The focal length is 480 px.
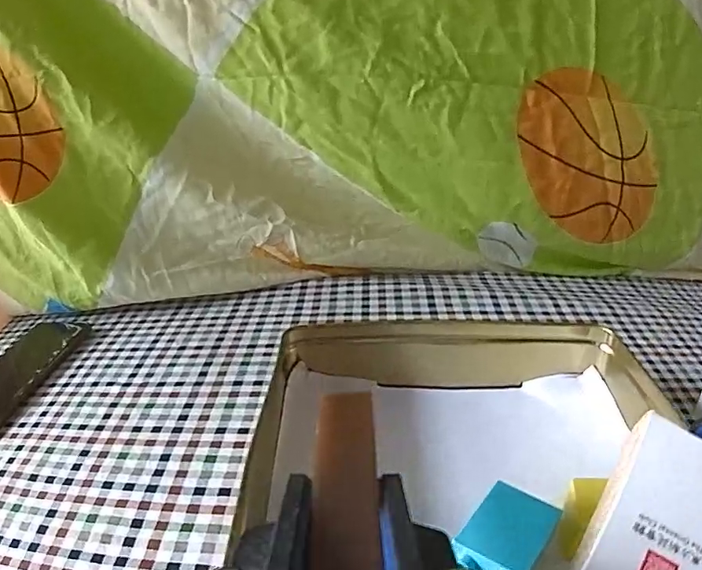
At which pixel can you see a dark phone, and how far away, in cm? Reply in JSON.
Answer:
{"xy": [12, 382], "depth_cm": 30.2}

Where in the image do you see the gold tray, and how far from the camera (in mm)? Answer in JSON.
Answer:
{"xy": [436, 343], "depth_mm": 279}

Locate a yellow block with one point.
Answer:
(586,508)

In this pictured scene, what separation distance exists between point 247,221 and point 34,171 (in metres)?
0.20

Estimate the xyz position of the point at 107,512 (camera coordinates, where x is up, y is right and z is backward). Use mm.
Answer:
(-112, -126, -203)

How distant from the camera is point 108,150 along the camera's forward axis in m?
0.35

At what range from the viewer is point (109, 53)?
32.5 centimetres

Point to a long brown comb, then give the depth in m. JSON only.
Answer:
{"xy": [346, 524], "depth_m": 0.095}

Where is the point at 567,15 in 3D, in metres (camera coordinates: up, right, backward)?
(0.232, 0.176, -0.325)

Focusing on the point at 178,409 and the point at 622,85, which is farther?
the point at 622,85

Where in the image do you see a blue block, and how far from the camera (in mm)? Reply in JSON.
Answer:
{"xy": [507, 535], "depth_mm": 150}

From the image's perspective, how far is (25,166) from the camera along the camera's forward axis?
0.34m

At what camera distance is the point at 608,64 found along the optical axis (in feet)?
1.12

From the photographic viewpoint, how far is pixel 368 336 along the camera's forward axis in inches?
10.85

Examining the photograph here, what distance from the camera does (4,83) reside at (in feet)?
1.00

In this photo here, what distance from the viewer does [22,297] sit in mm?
396

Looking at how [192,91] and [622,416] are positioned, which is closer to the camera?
[622,416]

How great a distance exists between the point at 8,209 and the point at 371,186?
1.050 feet

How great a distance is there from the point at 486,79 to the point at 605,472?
293mm

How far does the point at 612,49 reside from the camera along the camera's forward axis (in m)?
0.34

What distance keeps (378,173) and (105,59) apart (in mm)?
248

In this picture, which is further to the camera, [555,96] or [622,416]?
[555,96]
